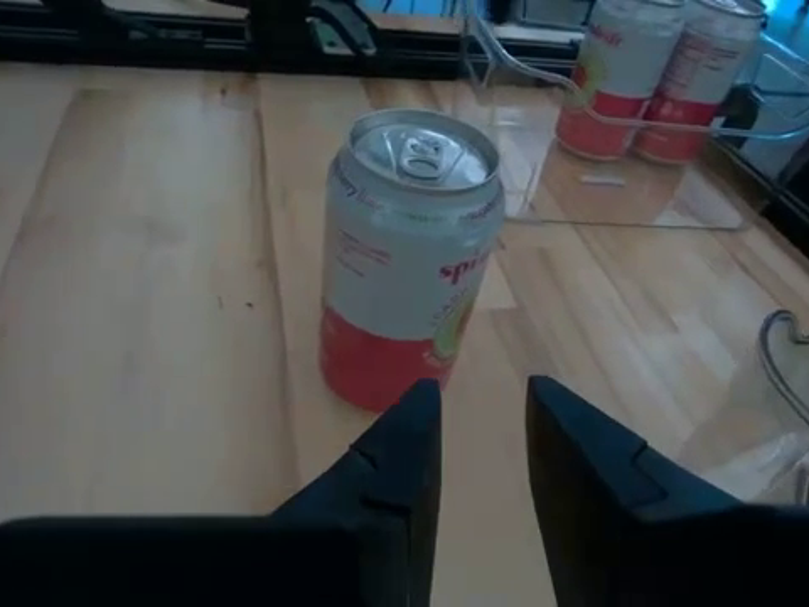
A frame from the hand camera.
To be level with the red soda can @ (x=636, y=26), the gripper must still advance 32.3cm.
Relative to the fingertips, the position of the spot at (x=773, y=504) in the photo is lower.
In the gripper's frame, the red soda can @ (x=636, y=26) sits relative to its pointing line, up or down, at 10.5cm up.
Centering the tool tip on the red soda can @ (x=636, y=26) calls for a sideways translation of 13.8cm to the right.
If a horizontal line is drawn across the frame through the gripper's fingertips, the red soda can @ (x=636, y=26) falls above it.
